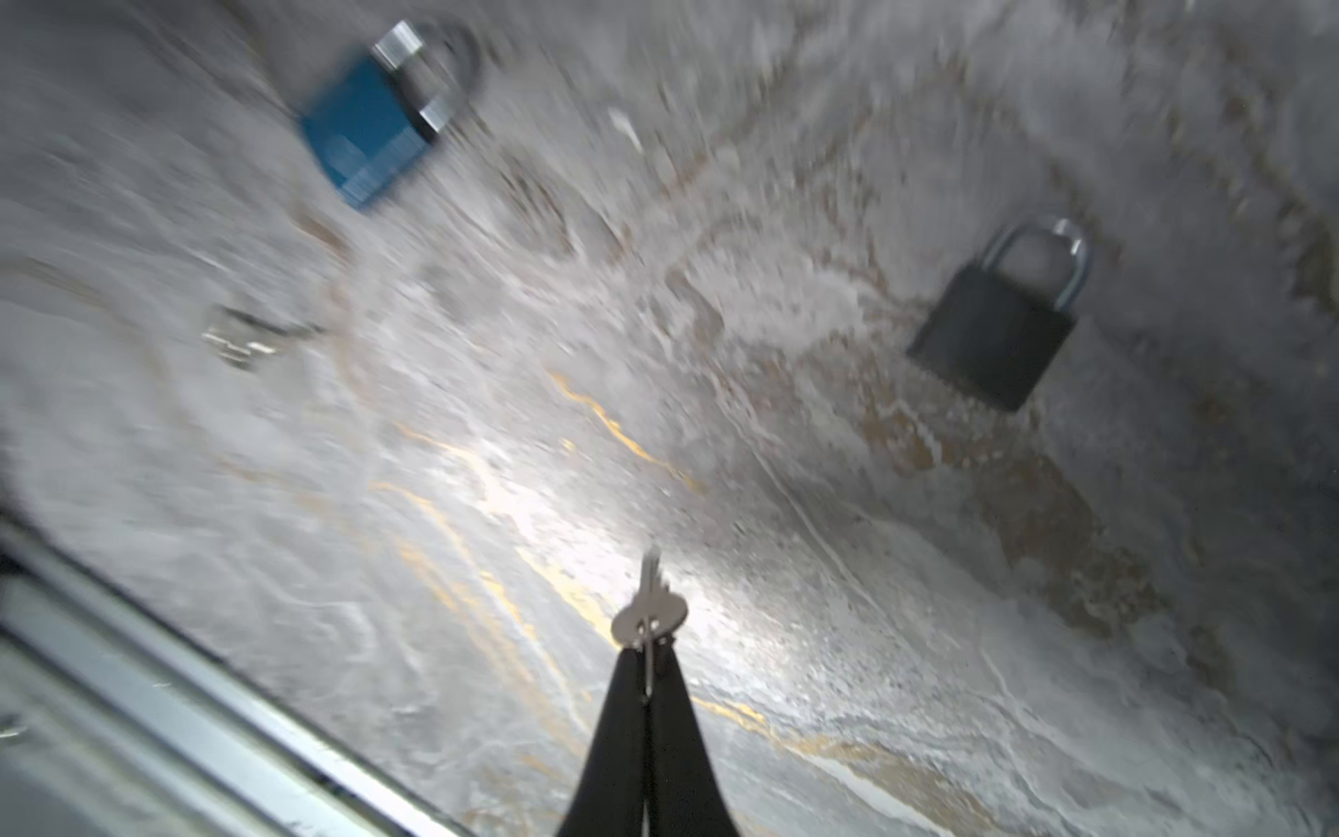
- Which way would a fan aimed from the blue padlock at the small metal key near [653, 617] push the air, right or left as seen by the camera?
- right
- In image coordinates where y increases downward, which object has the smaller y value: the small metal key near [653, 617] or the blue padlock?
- the blue padlock
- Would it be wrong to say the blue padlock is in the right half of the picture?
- yes
